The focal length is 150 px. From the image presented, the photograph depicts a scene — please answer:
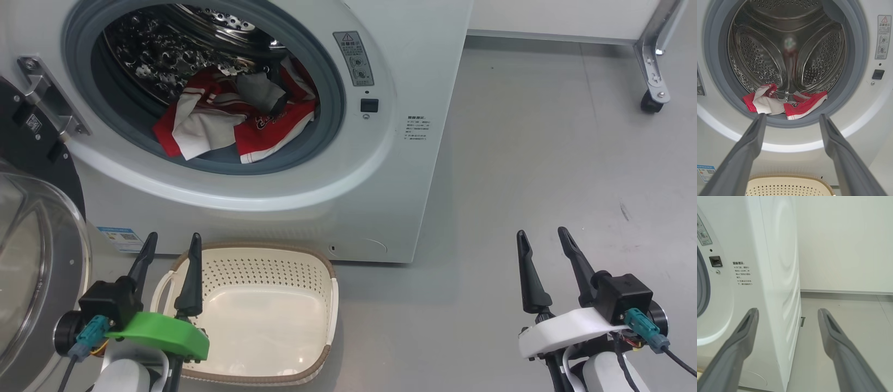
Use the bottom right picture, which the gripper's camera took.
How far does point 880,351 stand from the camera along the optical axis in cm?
63.7

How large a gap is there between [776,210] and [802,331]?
566 mm

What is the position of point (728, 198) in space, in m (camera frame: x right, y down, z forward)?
(-0.097, -0.139, 0.224)

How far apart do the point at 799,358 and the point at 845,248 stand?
59.3 cm

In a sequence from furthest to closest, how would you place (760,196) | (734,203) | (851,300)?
(851,300)
(760,196)
(734,203)

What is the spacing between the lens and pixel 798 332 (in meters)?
0.751

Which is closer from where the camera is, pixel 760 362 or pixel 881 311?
pixel 760 362

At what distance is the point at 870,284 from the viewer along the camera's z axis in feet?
2.937

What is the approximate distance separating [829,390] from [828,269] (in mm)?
615

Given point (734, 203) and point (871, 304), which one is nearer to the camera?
point (734, 203)

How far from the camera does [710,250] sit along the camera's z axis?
0.276 m

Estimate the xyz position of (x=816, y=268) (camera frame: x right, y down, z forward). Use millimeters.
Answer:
(114, -144, 900)

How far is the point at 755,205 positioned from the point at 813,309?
2.450 feet

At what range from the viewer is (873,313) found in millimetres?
866

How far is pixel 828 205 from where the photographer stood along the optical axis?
0.748 m

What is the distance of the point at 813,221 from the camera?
788 millimetres

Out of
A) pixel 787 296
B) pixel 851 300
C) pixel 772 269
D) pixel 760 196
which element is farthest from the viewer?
pixel 851 300

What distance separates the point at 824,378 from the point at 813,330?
266 mm

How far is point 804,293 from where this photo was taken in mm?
1103

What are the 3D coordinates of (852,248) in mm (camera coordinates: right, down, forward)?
(284, -228, 821)

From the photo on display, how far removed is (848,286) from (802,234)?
1.279 ft

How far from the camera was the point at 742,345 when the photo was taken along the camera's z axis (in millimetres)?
76

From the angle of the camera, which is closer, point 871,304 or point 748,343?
point 748,343
